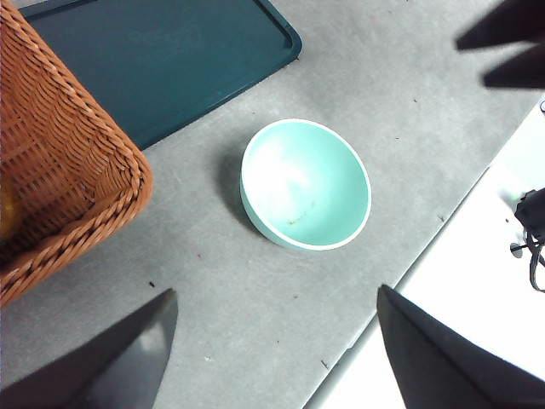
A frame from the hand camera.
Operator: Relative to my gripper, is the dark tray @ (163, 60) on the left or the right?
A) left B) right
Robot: A
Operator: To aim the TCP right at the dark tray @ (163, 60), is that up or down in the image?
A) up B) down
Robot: A
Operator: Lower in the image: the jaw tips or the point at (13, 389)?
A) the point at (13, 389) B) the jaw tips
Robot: A
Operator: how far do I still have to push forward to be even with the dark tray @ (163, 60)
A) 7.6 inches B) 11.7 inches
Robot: B
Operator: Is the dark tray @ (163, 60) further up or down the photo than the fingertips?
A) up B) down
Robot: A
